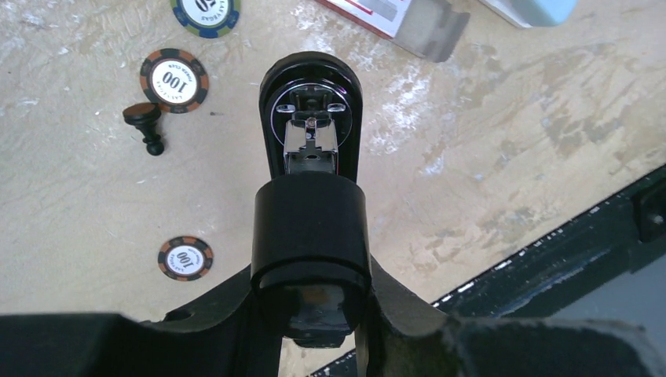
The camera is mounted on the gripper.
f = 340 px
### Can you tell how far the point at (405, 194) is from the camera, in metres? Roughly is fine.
0.29 m

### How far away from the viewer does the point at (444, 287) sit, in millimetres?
346 mm

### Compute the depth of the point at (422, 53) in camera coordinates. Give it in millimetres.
236 mm

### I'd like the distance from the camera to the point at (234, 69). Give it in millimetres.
221 mm

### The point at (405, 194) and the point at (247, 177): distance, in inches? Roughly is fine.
5 in

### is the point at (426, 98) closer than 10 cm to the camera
No

